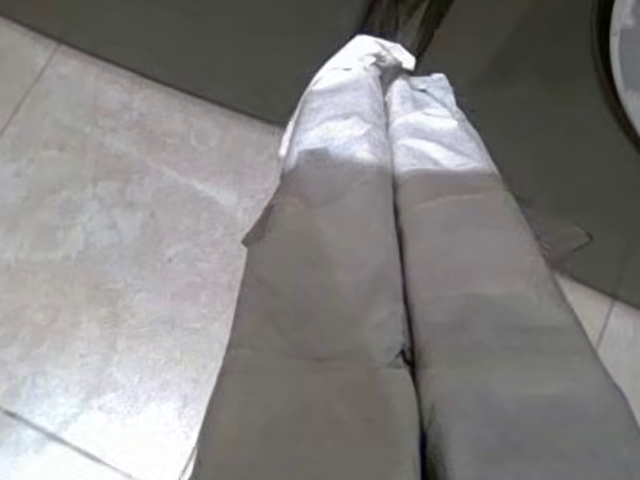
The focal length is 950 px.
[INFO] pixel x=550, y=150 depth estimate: 80.1 cm.
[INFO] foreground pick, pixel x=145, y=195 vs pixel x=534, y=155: Pixel x=534, y=155.
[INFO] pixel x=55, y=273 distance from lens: 103.4 cm.
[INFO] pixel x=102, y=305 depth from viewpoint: 103.0 cm.
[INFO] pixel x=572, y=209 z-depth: 89.3 cm.
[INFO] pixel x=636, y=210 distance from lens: 83.7 cm.
